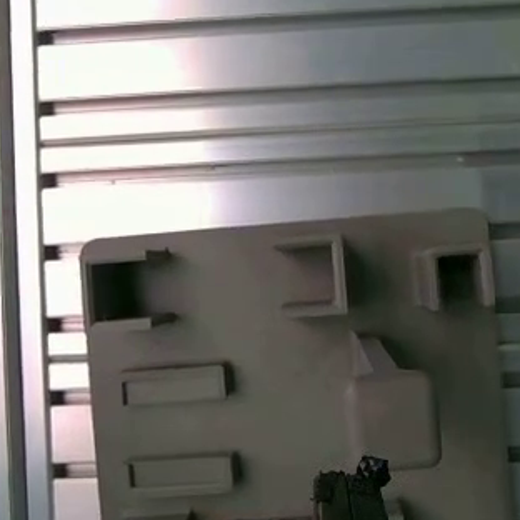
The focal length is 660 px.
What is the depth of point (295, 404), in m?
0.349
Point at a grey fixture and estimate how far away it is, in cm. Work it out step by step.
Pixel: (274, 332)
Edge pixels: (92, 409), (500, 371)
Size in pixels = sqrt((500 - 92)^2 + (409 - 371)^2) = 410 px
Actual size: about 21.8 cm
Distance = focal length * actual size / size in pixels = 660 * 21.8 / 410 = 35.1 cm
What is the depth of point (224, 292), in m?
0.352
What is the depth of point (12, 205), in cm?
36.6
